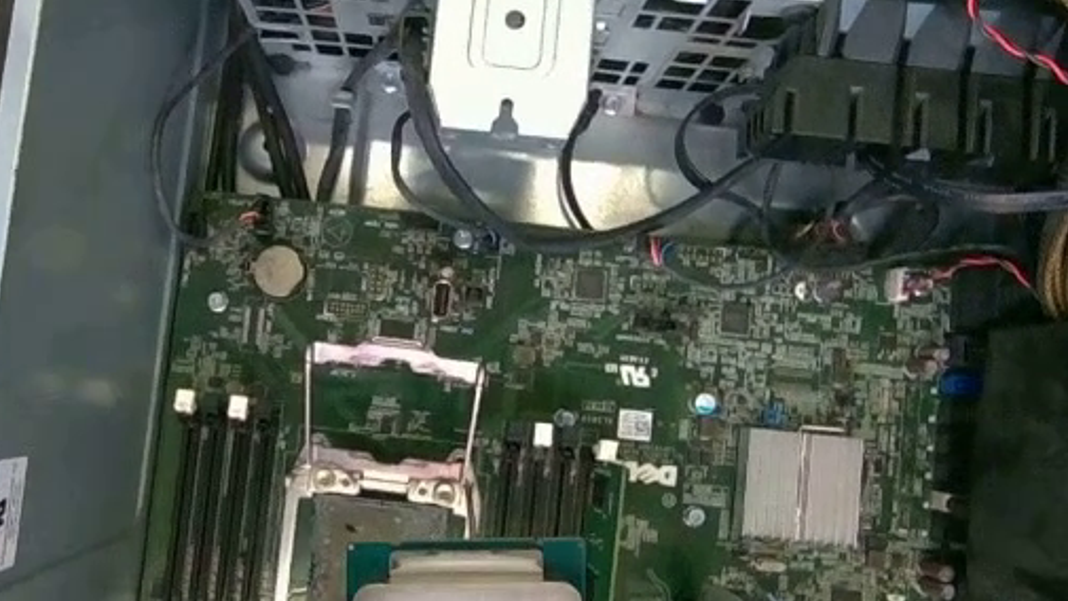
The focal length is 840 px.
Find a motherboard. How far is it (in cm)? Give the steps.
Pixel: (390, 375)
Endpoints: (156, 467), (932, 478)
Apparent size = sqrt((932 - 156)^2 + (478 - 467)^2) = 776 px
Actual size: about 30.3 cm
Depth = focal length * actual size / apparent size = 840 * 30.3 / 776 = 32.8 cm
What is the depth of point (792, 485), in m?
0.32
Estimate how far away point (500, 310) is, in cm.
33.2
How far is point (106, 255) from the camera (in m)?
0.27
